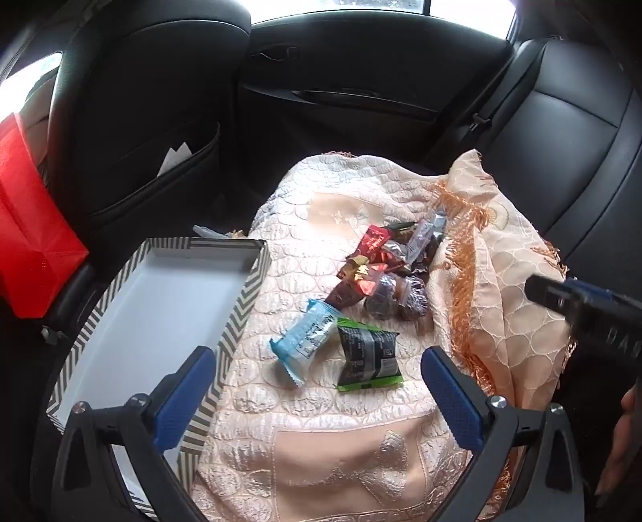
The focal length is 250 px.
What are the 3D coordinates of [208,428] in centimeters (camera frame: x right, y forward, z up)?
(-9.7, 17.5, -13.6)

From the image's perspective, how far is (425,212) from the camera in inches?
18.05

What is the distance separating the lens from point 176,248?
0.33 metres

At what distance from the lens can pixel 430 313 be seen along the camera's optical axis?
25.6cm

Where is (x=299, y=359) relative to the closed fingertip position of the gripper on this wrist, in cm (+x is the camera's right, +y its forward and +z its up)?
(-1.4, 7.3, -3.7)

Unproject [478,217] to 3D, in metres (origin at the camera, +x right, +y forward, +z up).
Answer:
(0.231, 0.290, 0.084)

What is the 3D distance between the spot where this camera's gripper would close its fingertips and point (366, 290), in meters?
0.10

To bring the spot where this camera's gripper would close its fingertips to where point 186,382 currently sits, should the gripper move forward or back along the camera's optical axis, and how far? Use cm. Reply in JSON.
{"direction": "back", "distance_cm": 5.3}

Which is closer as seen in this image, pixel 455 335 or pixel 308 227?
pixel 455 335

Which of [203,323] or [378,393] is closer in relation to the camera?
[378,393]

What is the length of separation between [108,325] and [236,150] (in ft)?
2.11

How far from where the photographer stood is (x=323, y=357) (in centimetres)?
22.7

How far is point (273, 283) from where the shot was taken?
0.29 meters

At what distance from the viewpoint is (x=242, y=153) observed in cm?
71.2

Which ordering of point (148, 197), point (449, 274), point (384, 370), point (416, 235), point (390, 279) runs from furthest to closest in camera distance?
point (148, 197), point (416, 235), point (449, 274), point (390, 279), point (384, 370)

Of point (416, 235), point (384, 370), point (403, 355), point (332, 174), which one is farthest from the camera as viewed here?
point (332, 174)

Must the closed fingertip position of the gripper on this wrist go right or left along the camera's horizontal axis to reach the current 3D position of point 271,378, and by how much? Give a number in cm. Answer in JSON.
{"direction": "left", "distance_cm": 4.1}

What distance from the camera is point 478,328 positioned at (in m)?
0.21

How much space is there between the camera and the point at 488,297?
0.21m

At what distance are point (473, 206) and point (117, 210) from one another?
0.56m

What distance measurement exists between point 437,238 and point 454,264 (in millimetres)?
56

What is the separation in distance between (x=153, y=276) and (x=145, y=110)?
0.27 m

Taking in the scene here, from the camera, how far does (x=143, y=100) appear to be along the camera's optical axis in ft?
0.77

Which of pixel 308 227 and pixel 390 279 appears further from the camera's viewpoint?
pixel 308 227

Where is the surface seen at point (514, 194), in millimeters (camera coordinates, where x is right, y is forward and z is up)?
(379, 341, 157)

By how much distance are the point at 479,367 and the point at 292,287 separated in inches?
9.07

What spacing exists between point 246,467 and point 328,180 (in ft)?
1.75
